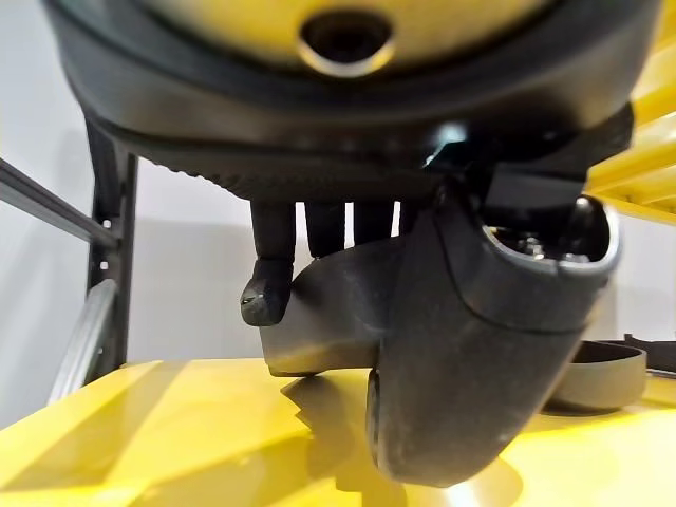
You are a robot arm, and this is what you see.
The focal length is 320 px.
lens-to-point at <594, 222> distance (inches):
2
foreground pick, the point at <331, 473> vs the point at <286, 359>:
point at <331, 473>
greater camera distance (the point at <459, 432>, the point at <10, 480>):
point at <10, 480>
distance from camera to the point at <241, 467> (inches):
5
